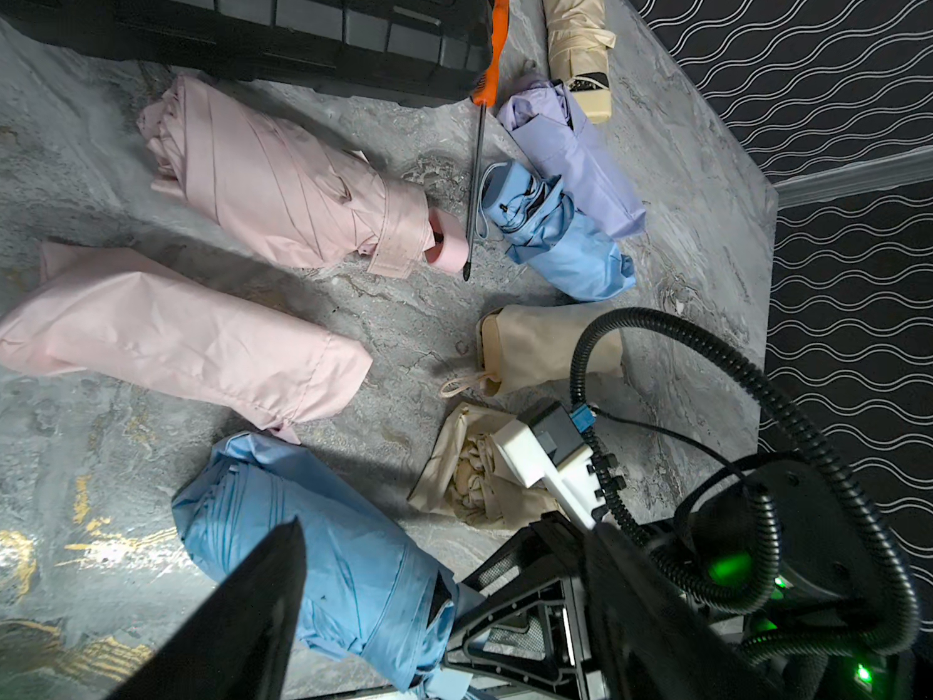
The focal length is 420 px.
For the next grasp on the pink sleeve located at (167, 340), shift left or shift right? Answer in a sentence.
With the gripper as reference, the pink sleeve located at (167, 340) sits to the left.

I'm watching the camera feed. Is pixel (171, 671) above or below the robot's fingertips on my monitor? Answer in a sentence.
In the photo, pixel (171, 671) is below the robot's fingertips.

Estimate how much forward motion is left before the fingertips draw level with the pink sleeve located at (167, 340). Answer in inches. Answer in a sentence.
Looking down the gripper's axis, the fingertips are behind the pink sleeve located at (167, 340) by 4.7 inches.

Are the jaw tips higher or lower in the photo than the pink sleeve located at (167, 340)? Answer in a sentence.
In the photo, the jaw tips appear lower than the pink sleeve located at (167, 340).

